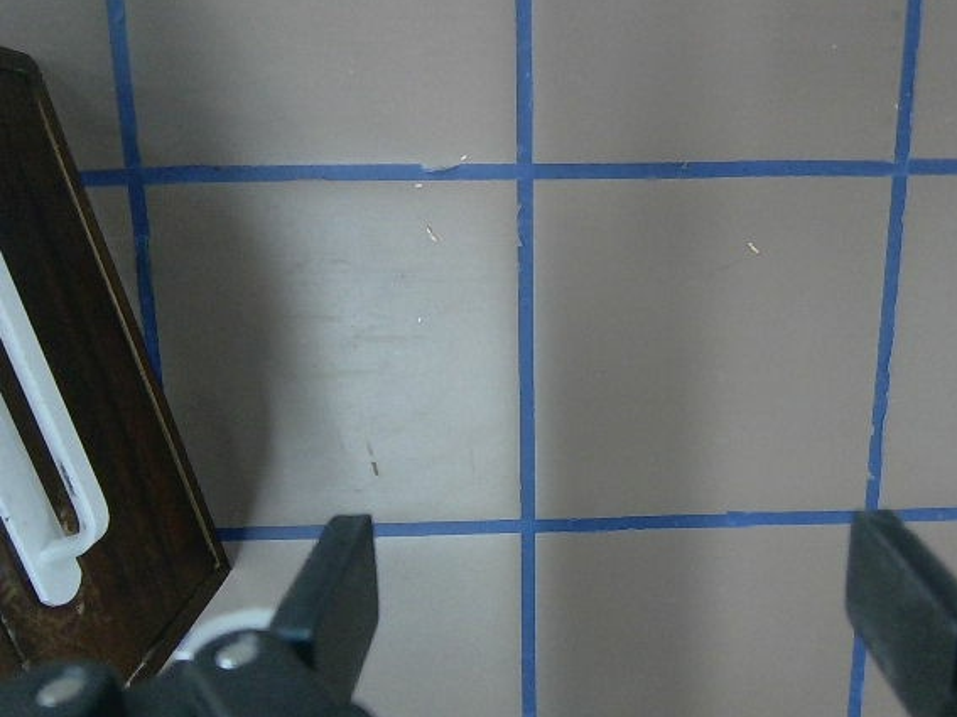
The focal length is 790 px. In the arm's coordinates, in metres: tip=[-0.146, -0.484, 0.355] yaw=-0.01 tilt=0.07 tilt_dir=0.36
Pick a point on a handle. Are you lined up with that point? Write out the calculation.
Handle: pixel (46, 550)
Spot straight below the gripper: (550, 299)
Gap right in the image ~ -0.233 m
Gap up in the image ~ -0.085 m
Image right, in the arm's axes = (cos(yaw), sin(yaw)) = (cos(-0.01), sin(-0.01)) = (1.000, -0.010)
Image up, in the arm's axes = (-sin(yaw), cos(yaw)) = (0.010, 1.000)
Move = gap right * image right + gap up * image up = -0.233 * (1.000, -0.010) + (-0.085) * (0.010, 1.000) = (-0.234, -0.083) m
New position = tip + move = (-0.146, -0.484) + (-0.234, -0.083) = (-0.380, -0.567) m
Distance to move = sqrt((-0.234)**2 + (-0.083)**2) = 0.248 m
Lined up (within 0.02 m)? 0.248 >= 0.02, so no
